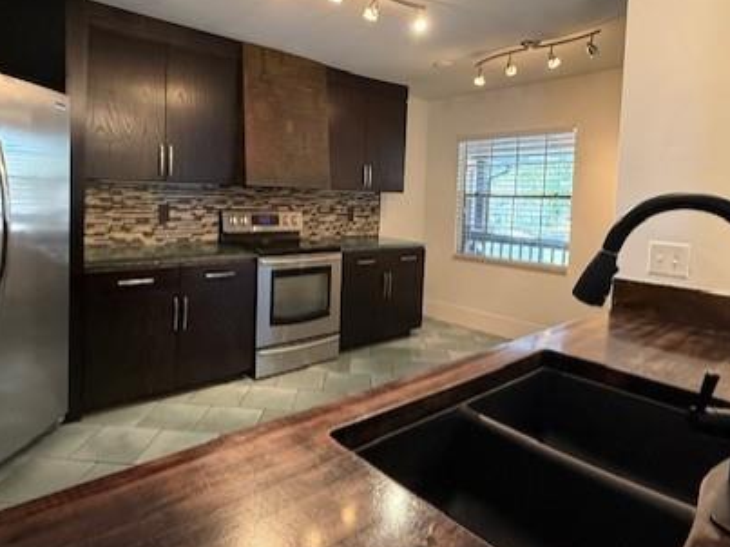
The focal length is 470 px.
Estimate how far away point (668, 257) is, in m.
1.733
